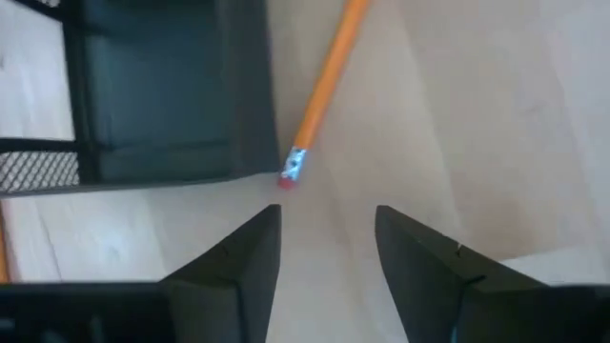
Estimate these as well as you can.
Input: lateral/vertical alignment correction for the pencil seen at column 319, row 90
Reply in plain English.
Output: 0.3 centimetres to the left and 4.1 centimetres up, roughly.
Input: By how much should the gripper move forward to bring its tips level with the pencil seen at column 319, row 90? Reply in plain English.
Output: 4.2 centimetres along the approach axis.
